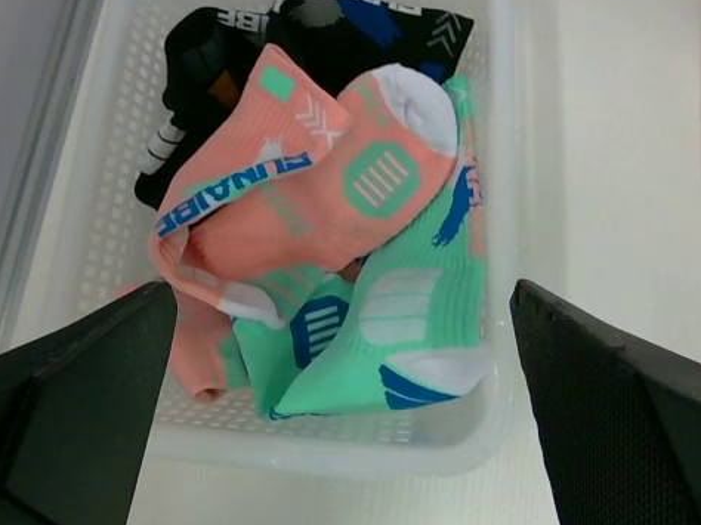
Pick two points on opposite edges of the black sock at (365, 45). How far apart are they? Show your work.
Actual span: about 12.3 cm
Endpoints: (267, 40), (462, 50)
Span in pixels = sqrt((462 - 267)^2 + (50 - 40)^2) = 195 px
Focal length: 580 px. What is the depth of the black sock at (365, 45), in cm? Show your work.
Distance from the camera = focal length * actual span / span in pixels = 580 * 12.3 / 195 = 36.6 cm
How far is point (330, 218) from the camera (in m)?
0.365
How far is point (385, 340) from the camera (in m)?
0.293
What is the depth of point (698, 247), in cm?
39.4
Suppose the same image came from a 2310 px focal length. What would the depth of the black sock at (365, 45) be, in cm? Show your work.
Distance from the camera = focal length * actual span / span in pixels = 2310 * 12.3 / 195 = 145.7 cm
